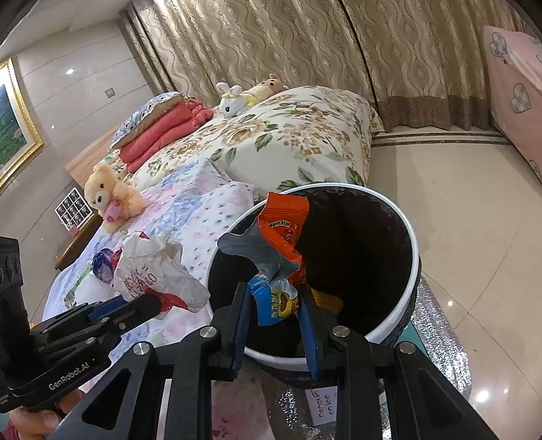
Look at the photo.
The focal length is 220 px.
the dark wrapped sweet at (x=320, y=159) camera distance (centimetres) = not in this picture
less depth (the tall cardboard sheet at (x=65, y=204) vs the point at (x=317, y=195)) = no tall cardboard sheet in this image
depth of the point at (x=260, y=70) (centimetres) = 144
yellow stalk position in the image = not in the image
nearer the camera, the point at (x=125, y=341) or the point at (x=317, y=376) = point at (x=317, y=376)
